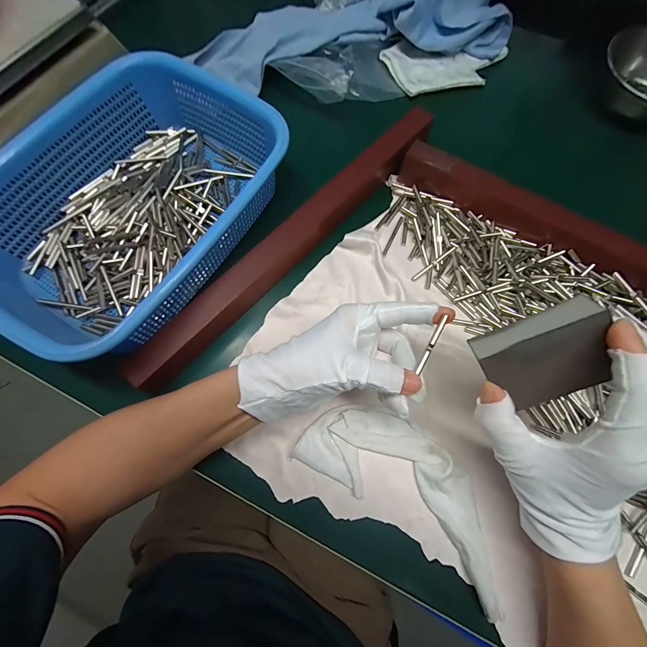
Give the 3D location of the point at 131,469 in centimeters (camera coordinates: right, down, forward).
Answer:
(-14.1, 10.8, 22.5)

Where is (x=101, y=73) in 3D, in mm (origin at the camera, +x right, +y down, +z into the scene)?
(-214, -242, 295)

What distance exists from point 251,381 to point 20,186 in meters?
0.291

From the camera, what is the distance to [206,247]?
24.7cm

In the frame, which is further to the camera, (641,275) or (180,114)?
(180,114)

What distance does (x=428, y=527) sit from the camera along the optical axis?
0.249 metres

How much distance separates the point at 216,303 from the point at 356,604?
368 millimetres

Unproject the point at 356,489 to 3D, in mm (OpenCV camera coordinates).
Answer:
(27, 137, 252)

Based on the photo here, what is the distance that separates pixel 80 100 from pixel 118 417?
29.9 cm

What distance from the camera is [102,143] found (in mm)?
322

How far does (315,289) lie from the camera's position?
1.024 ft

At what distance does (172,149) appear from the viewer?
35.1cm

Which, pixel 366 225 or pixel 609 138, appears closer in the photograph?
pixel 366 225

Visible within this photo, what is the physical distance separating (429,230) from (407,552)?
297mm

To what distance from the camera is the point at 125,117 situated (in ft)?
1.073

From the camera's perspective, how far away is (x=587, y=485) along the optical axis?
166 millimetres

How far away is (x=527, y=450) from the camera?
182 mm

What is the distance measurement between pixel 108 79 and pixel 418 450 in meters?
0.454

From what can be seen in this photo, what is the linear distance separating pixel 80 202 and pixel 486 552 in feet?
1.618

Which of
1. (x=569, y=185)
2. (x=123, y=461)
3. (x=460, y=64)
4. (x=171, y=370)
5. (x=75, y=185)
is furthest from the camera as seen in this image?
(x=569, y=185)

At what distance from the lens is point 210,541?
0.390m

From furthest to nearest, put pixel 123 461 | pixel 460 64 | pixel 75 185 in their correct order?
1. pixel 460 64
2. pixel 75 185
3. pixel 123 461

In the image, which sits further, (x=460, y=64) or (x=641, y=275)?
(x=460, y=64)
